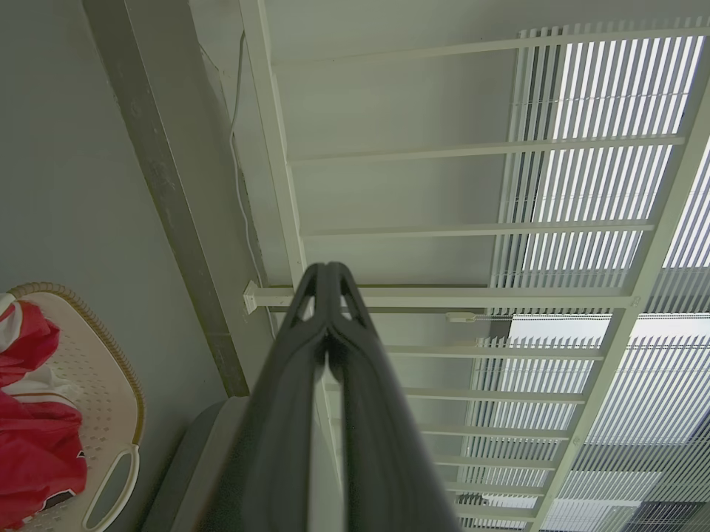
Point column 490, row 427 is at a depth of 128 cm.
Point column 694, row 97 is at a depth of 70 cm.
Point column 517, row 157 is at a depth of 82 cm.
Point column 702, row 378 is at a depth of 118 cm.
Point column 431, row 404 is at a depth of 126 cm.
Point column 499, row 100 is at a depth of 88 cm.
